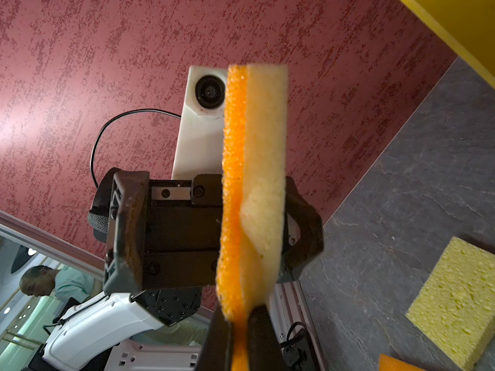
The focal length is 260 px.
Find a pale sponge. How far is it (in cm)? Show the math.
Position in the image: (473, 286)
Edge pixels: (436, 344), (493, 254)
Apparent size = √((493 - 436)² + (344 - 254)²) = 107 px
Physical size ≈ 11.8 cm
Distance from the camera = focal length · physical size / apparent size = 260 · 11.8 / 107 = 28.7 cm
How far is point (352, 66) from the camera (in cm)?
55.8
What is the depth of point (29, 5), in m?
0.498
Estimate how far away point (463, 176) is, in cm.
38.1
